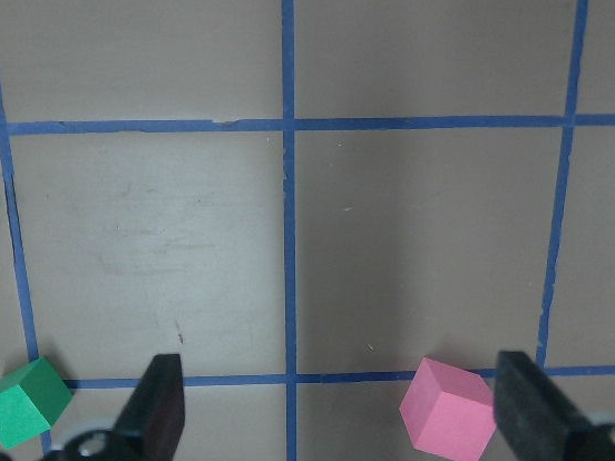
the spot at (20,375) depth value ... 45cm.
distance from the spot at (527,167) to the spot at (20,375) ... 48cm.
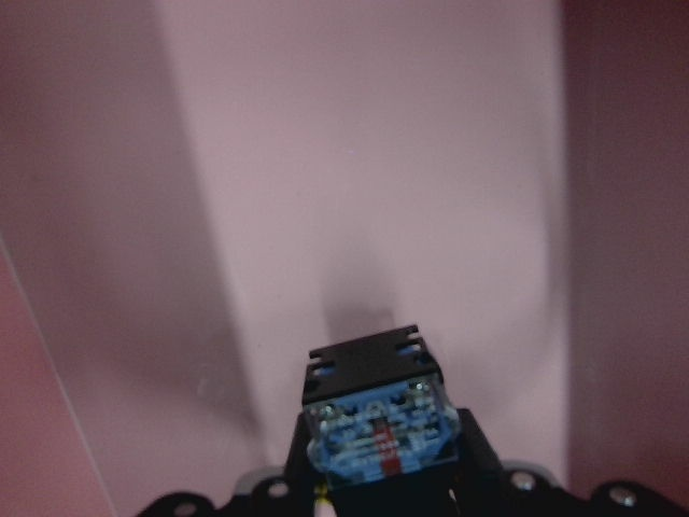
the spot at (265,307) depth value ... 15cm.
distance from the spot at (173,355) to the spot at (431,157) ... 10cm.
